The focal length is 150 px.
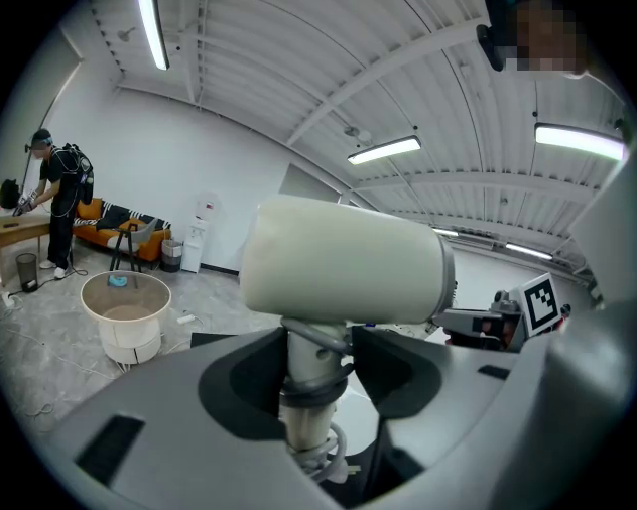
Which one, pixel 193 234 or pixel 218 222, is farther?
pixel 218 222

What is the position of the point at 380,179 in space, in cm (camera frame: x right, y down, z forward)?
(126.6, -153.8, 280.1)

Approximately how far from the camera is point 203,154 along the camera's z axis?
179.3 centimetres

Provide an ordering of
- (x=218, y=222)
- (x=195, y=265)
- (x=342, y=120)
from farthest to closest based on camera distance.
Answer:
1. (x=218, y=222)
2. (x=195, y=265)
3. (x=342, y=120)

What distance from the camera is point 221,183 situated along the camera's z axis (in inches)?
82.39

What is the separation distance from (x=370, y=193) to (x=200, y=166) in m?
3.66

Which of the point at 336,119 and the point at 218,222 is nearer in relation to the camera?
the point at 336,119

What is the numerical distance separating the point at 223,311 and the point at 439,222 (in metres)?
4.59

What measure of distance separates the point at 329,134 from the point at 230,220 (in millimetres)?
2153

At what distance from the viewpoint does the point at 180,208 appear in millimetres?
1824

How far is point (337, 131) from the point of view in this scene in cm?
193.8

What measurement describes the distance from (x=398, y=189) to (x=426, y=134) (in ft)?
5.58

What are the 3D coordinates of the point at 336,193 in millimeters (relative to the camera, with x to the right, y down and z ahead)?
(425, -1499, 3504)

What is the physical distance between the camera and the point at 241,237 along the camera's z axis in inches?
98.51

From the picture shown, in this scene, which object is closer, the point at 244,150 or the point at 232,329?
the point at 232,329

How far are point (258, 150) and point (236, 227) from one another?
141.9 centimetres

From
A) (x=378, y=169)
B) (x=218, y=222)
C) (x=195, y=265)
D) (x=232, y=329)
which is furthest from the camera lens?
(x=378, y=169)

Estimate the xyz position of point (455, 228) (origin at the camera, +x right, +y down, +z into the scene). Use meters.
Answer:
(3.659, -0.721, 3.244)

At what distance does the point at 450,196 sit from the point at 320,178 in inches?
105.31

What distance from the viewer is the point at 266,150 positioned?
235.0 centimetres

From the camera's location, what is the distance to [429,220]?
329.8cm

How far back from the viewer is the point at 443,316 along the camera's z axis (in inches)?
6.48

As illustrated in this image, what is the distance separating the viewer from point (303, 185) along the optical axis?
2992 mm
